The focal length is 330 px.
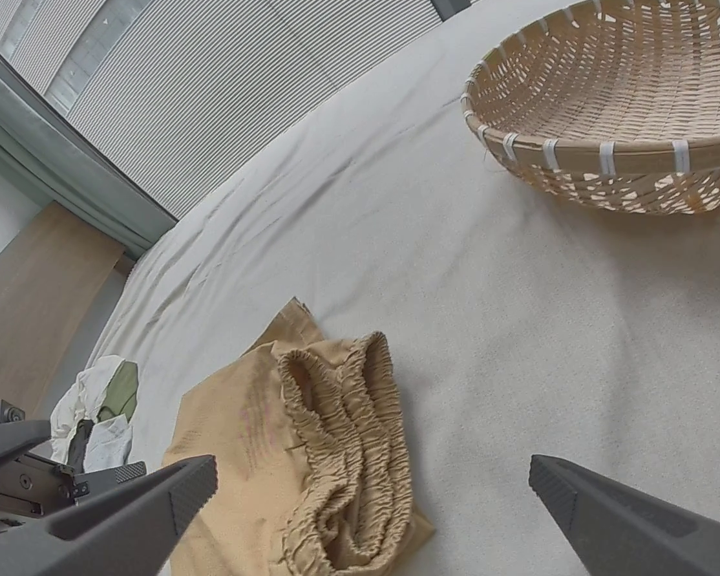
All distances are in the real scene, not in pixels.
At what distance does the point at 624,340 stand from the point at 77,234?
5.411 ft

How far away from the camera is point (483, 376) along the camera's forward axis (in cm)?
18.8

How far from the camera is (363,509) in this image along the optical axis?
6.17 inches

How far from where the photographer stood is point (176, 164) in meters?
1.226

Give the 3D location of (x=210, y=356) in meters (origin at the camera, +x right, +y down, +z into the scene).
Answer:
(-0.200, 0.091, 0.422)

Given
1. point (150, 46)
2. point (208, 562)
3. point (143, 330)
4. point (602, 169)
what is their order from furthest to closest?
point (150, 46)
point (143, 330)
point (208, 562)
point (602, 169)

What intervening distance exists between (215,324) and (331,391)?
334mm

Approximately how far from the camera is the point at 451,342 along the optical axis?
218 mm

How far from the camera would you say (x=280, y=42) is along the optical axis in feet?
3.278

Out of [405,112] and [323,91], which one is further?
[323,91]

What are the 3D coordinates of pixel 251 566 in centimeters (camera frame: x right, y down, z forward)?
(-5.7, 14.3, 13.7)

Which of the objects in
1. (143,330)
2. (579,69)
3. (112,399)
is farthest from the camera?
(143,330)

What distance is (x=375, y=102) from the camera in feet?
2.152

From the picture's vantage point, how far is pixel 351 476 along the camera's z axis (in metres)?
0.165

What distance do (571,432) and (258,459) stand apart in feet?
0.686

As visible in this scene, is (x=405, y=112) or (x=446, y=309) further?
(x=405, y=112)

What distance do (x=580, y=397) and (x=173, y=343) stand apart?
58.5 centimetres

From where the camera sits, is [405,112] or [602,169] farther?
[405,112]

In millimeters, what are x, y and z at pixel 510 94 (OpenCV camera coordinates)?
(144, -188, 278)

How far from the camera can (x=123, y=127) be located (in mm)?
1091

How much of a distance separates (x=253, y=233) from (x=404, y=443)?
1.619ft

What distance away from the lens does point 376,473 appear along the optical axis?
0.169 meters

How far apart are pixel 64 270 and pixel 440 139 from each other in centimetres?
138.2
